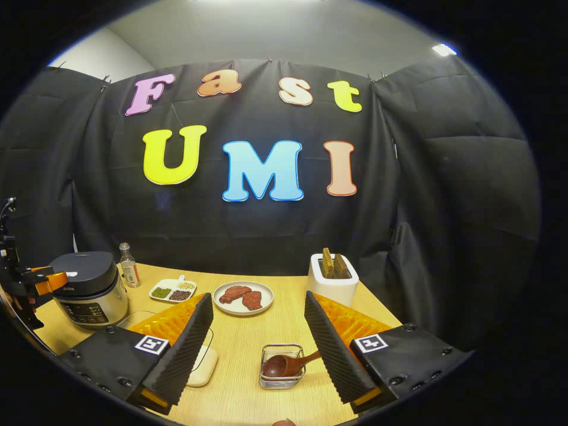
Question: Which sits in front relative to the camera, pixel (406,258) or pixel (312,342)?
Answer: pixel (312,342)

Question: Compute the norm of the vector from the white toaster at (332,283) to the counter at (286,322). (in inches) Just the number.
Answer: 7.3

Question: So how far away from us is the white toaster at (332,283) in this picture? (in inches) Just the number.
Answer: 16.9

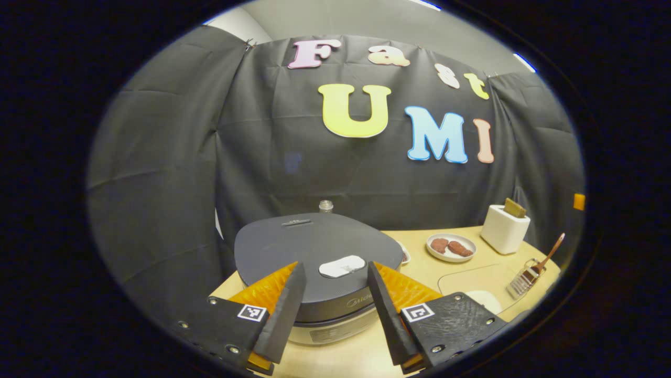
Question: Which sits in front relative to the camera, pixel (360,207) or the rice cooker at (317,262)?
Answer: rice cooker at (317,262)

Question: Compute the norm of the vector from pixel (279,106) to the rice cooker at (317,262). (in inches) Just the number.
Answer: 29.6

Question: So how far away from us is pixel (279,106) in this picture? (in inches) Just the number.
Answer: 26.0

